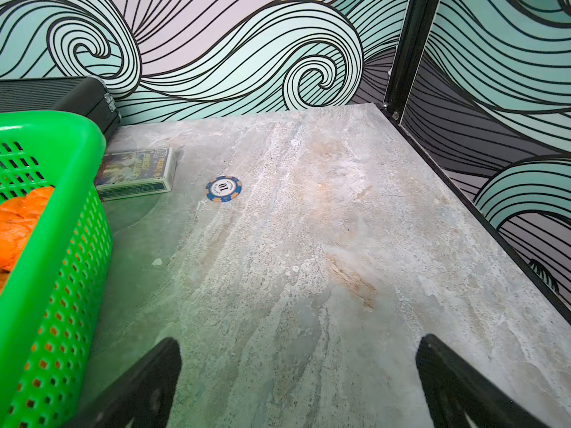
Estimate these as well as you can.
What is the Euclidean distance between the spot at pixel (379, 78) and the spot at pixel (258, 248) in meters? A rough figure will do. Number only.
0.38
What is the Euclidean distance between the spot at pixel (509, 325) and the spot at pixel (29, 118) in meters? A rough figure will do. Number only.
0.40
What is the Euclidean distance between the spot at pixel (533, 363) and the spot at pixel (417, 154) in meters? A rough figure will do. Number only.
0.24
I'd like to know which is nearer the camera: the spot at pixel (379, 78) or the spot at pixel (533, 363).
spot at pixel (533, 363)
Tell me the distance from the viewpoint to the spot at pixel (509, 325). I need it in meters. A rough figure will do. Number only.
0.18
